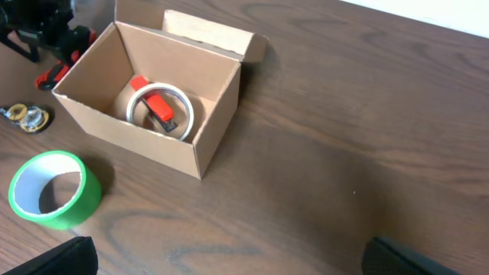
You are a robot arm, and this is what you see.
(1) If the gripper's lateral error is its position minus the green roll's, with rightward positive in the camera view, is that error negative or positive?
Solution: Positive
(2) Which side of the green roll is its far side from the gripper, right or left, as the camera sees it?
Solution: Left
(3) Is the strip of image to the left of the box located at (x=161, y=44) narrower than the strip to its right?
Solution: Yes
